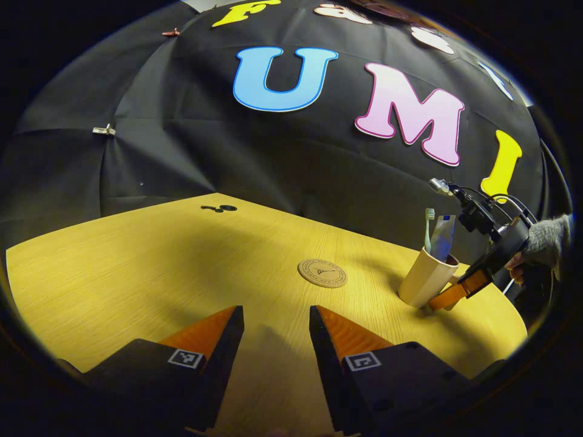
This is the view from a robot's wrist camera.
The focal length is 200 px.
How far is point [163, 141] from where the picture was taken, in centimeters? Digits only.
52.7
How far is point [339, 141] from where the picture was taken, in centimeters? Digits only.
50.4
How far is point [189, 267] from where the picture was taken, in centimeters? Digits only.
24.7
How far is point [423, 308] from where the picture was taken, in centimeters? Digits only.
26.2
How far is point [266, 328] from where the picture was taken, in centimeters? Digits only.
18.3
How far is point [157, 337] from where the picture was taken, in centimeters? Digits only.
11.9
